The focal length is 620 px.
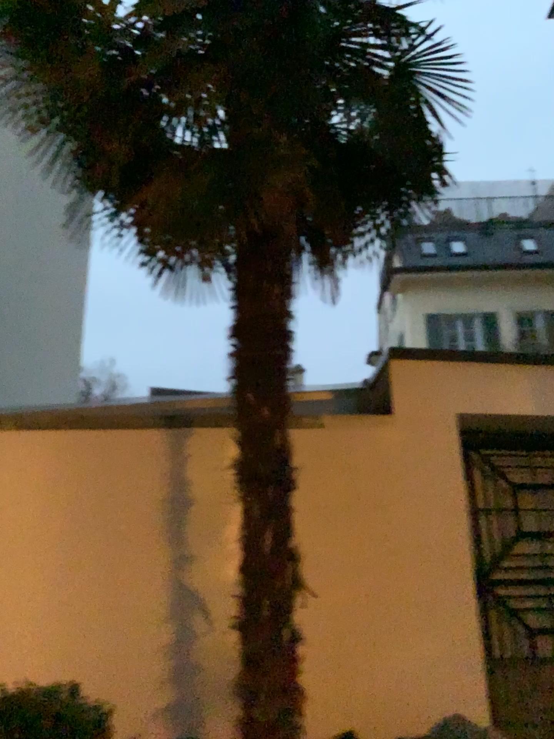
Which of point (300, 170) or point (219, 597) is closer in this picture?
point (300, 170)

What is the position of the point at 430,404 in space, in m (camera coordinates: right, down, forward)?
(1.00, 0.27, 4.00)

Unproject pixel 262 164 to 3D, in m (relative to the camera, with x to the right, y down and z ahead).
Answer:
(-0.06, -0.94, 2.95)

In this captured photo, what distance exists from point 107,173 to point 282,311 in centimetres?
122

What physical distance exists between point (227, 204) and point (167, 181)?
42 centimetres

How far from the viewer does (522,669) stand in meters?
3.92

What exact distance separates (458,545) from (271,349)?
1691mm

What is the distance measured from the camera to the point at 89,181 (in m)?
3.55

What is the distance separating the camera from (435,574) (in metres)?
3.66

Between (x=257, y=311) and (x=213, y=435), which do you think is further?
(x=213, y=435)

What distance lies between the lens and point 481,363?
416cm

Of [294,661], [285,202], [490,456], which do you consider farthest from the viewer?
[490,456]

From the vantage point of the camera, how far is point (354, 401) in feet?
13.0

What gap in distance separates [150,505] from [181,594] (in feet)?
1.78

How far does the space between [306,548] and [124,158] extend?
2.40 m

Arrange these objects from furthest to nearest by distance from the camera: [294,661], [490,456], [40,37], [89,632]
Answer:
[490,456] > [40,37] > [89,632] > [294,661]

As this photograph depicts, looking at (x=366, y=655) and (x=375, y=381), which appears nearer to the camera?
(x=366, y=655)

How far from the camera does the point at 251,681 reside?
2.79m

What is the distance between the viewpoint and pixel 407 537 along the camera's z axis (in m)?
3.71

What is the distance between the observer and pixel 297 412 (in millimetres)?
3326

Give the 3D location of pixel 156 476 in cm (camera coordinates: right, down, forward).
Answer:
(-73, 69, 374)

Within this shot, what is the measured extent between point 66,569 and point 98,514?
0.34 metres

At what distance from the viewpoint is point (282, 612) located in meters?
2.88
